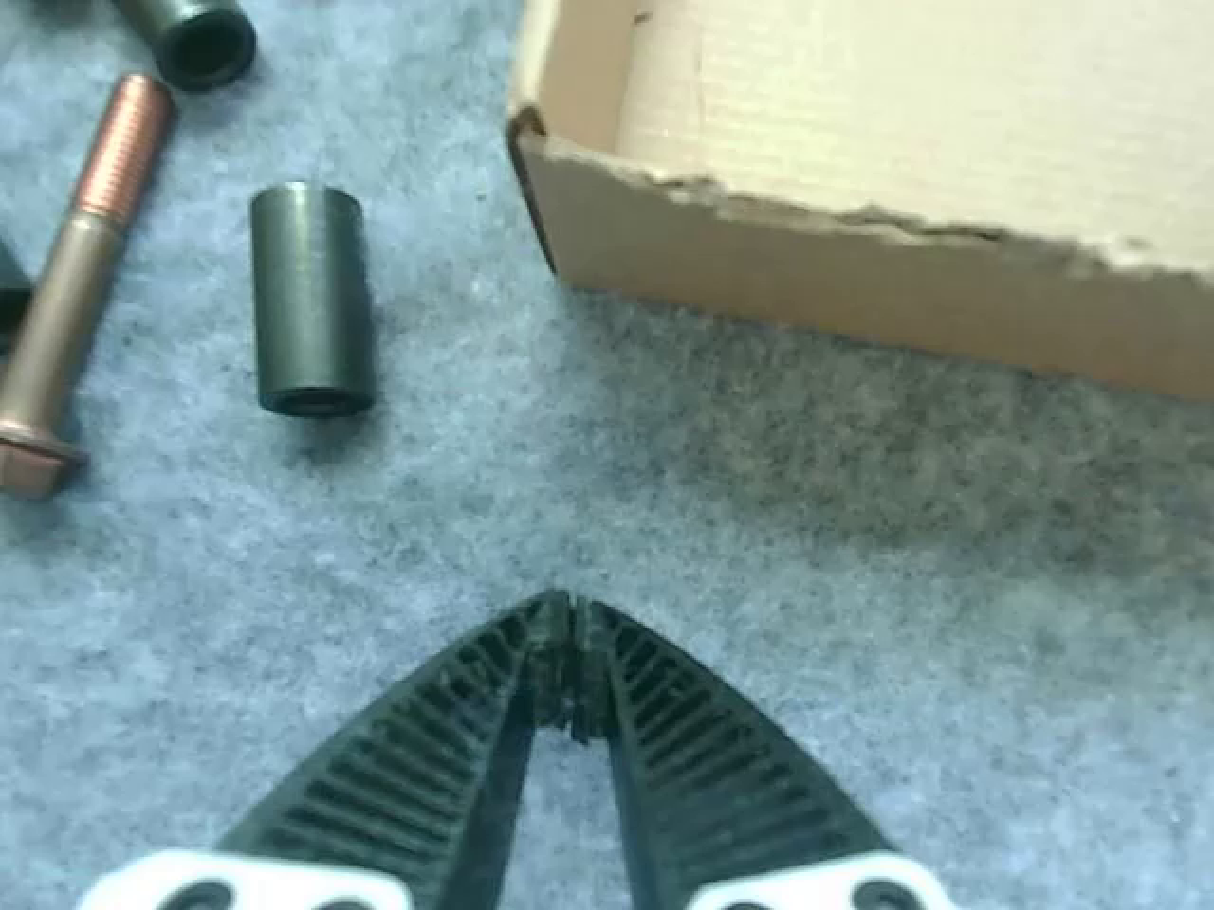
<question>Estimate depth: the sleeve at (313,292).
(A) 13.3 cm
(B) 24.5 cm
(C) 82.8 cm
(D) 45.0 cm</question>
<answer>A</answer>
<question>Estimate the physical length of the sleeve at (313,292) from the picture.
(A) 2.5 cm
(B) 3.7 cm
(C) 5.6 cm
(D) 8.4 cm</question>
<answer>B</answer>
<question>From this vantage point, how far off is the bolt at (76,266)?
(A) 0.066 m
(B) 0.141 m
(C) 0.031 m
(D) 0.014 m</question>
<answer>B</answer>
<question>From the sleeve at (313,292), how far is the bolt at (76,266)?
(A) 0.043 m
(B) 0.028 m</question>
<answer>A</answer>
